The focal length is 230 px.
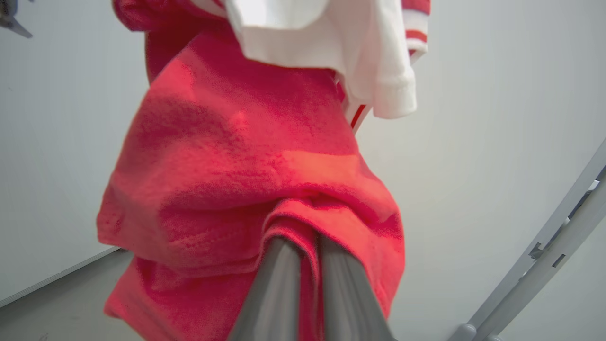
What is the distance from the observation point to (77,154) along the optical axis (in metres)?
0.463

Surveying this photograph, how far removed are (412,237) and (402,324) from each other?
0.877 ft

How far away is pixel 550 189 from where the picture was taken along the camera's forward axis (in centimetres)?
45.6

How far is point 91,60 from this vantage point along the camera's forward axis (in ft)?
1.385

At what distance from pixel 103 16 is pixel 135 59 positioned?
95 millimetres

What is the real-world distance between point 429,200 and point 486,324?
1.158 ft

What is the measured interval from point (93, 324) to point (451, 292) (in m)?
0.872

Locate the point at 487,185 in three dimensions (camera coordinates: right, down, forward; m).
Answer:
(0.403, 0.034, 0.495)

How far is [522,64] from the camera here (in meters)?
0.423

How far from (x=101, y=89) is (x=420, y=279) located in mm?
853

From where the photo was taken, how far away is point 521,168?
18.38 inches

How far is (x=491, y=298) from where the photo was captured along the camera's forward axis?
540mm

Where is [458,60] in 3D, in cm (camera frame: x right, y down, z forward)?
(31.3, -21.9, 45.6)

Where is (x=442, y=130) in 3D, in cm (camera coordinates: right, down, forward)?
(30.4, -8.4, 50.0)

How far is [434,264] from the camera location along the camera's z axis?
568mm

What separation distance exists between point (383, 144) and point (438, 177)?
14.4 centimetres

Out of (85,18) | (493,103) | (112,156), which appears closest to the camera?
(85,18)

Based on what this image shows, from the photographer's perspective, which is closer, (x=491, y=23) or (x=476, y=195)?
(x=491, y=23)

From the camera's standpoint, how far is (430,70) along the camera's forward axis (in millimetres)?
476

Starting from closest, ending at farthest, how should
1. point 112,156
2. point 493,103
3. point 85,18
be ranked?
point 85,18 → point 493,103 → point 112,156

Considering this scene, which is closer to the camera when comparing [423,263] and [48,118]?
[48,118]

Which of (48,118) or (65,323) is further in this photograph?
(65,323)

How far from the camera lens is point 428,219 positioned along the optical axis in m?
0.552
